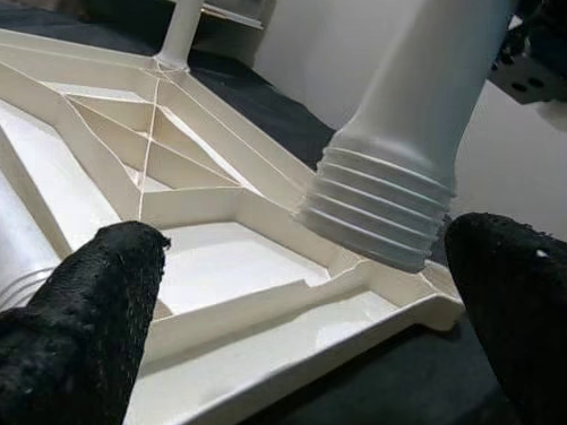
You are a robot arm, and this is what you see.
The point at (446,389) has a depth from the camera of 33.0 cm.
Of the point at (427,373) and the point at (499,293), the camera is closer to the point at (499,293).
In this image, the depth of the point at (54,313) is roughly 6.0 cm.
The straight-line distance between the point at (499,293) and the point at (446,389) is 28.1 cm.
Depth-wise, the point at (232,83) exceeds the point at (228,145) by 31.5 cm.
